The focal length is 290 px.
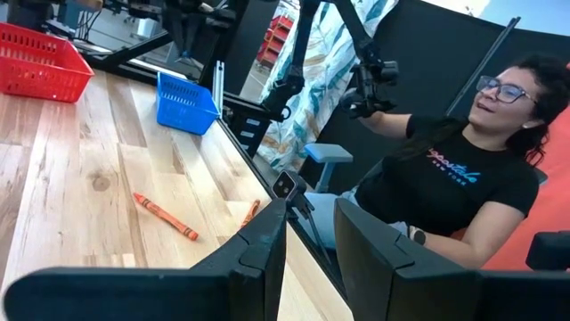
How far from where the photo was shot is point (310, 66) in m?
2.398

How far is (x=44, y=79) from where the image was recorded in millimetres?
403

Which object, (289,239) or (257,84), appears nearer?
(289,239)

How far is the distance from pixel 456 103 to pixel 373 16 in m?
0.839

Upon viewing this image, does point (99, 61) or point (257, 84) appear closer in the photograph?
point (99, 61)

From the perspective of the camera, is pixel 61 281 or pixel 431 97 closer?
pixel 61 281

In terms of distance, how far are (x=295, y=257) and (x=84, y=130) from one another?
0.348 meters

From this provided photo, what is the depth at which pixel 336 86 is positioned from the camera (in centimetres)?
227.6

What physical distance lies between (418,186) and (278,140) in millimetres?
1902

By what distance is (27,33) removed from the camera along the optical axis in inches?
18.42

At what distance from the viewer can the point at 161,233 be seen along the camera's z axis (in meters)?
0.317

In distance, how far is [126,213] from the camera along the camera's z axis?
31.6cm

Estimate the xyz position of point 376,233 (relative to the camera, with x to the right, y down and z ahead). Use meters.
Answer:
(0.023, 0.018, 0.075)

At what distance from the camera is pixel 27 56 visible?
481 mm

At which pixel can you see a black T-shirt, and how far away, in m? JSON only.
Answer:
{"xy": [445, 174], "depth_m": 0.671}

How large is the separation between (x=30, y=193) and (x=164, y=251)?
5.53 inches

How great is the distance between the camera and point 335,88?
2.283 m

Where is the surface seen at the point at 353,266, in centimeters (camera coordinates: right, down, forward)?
(1.9, 3.0, 8.3)
